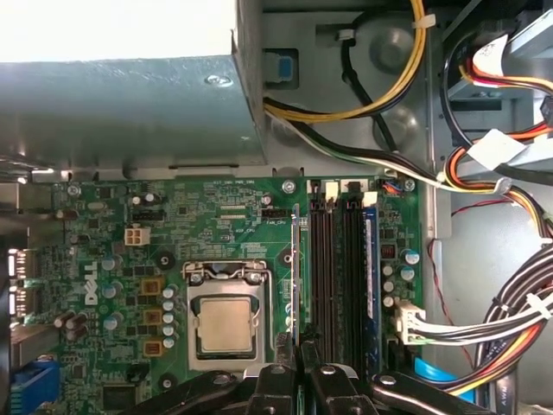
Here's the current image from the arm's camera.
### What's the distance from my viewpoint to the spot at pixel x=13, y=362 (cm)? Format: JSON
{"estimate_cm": 16.2}

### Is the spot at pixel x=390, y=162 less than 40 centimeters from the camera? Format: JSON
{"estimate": true}

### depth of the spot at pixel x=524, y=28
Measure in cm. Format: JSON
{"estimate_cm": 14.2}

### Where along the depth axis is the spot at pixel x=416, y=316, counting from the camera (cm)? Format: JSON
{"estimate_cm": 18.4}

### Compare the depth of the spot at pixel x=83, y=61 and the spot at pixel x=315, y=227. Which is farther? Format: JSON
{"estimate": "spot at pixel x=315, y=227"}

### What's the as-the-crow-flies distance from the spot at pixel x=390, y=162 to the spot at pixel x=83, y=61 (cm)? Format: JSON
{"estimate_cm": 17.2}

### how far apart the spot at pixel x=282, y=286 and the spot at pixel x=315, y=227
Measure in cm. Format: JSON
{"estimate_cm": 4.1}

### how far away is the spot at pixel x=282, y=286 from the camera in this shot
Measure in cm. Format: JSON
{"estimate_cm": 20.9}

